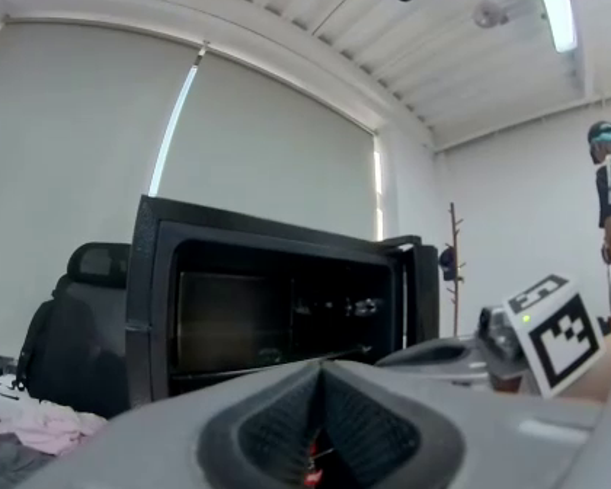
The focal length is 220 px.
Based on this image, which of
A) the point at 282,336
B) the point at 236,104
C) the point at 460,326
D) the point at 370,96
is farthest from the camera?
the point at 460,326

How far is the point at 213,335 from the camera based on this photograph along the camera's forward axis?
43.9 centimetres

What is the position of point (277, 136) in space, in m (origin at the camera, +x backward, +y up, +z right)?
(-1.441, 0.756, -0.198)

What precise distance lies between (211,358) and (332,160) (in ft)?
5.33

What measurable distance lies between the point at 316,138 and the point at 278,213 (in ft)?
2.37

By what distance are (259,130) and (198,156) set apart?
46.1 centimetres

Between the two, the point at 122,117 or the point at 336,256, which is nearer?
the point at 336,256

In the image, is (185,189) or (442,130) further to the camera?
(442,130)

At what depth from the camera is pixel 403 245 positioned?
0.34m

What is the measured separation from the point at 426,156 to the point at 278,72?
1894mm

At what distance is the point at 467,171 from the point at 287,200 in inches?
88.84

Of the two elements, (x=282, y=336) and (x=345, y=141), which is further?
(x=345, y=141)

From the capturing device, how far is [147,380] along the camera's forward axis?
0.466ft

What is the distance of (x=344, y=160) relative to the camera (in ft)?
5.81

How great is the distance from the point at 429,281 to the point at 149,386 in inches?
14.93

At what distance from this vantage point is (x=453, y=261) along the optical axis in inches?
64.11

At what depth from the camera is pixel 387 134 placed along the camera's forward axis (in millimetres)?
1960

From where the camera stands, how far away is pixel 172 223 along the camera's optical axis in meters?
0.18

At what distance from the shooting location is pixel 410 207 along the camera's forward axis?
1.93 metres

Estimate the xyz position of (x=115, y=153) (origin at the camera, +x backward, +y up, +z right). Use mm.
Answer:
(-902, 485, -990)

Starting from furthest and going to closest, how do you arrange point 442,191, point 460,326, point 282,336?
point 442,191
point 460,326
point 282,336

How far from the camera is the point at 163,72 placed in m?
1.04

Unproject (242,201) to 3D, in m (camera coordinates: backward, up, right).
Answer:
(-1.258, 0.255, -0.372)
